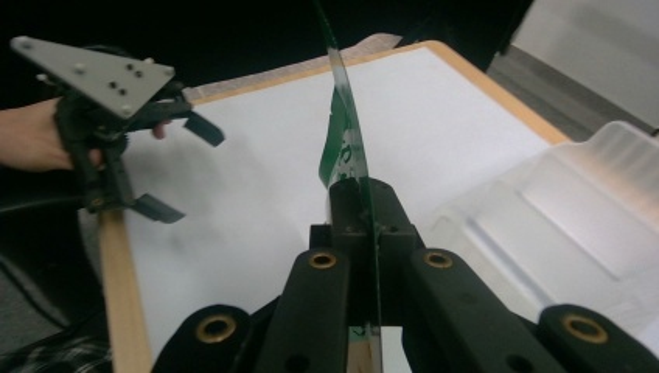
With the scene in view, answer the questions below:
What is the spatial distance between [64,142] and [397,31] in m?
1.590

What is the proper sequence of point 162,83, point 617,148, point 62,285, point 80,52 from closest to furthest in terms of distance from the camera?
1. point 80,52
2. point 162,83
3. point 617,148
4. point 62,285

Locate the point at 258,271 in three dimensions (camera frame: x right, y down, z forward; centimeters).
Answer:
(-6.6, 8.0, 31.9)

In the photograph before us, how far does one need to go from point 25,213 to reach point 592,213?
0.569 meters

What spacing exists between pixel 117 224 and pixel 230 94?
0.234m

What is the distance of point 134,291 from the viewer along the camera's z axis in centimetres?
30.6

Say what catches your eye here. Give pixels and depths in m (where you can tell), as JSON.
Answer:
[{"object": "container", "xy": [577, 210], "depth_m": 0.359}, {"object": "bag", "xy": [342, 140]}]

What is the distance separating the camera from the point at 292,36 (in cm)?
131.2

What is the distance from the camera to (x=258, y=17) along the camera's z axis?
3.867ft

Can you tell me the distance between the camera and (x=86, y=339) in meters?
0.359

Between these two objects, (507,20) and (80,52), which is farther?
(507,20)

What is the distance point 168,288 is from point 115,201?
0.301 ft

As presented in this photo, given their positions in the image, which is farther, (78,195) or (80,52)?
(78,195)

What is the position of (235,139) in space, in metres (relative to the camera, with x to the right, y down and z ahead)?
(-0.117, -0.059, 0.424)

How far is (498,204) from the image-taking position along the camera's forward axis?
0.328 metres

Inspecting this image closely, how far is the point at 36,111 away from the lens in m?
0.264

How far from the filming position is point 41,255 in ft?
1.307

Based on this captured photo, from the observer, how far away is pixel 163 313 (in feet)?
0.959
